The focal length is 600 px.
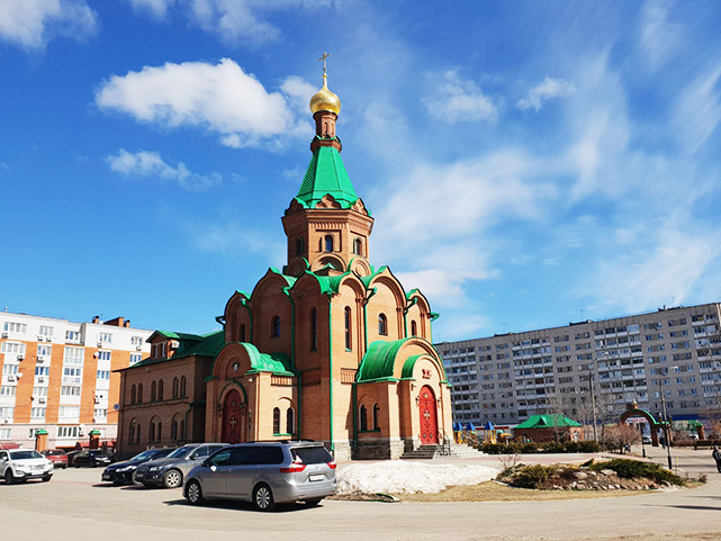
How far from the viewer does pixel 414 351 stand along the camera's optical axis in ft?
108

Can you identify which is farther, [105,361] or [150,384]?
[105,361]

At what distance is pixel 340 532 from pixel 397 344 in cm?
2219

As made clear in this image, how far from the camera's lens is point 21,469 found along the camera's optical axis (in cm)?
2178

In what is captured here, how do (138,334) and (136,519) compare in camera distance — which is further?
(138,334)

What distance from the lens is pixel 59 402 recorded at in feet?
200

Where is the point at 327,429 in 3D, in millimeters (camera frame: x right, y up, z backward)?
(-1663, -8092, -30521)

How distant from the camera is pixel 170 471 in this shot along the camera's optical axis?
1854cm

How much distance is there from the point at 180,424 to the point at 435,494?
86.1 ft

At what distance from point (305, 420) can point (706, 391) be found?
62822 millimetres

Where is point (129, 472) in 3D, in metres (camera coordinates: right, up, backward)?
(-7.75, -6.81, -20.20)

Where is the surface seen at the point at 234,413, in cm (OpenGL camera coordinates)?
(-676, -768, -3221)

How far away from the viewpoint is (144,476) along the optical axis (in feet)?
60.7

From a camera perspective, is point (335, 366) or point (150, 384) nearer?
point (335, 366)

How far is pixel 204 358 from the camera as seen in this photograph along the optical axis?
38374mm

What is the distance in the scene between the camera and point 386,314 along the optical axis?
3533cm

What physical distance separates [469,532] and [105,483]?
16677 millimetres

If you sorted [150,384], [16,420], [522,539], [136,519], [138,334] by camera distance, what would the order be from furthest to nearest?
[138,334] → [16,420] → [150,384] → [136,519] → [522,539]

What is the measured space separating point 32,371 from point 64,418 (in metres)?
5.76

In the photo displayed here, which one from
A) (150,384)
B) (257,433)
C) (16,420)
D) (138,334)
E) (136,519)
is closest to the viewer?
(136,519)

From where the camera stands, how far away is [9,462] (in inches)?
863

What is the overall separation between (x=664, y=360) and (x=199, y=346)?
206ft

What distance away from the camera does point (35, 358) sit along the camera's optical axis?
60528 mm
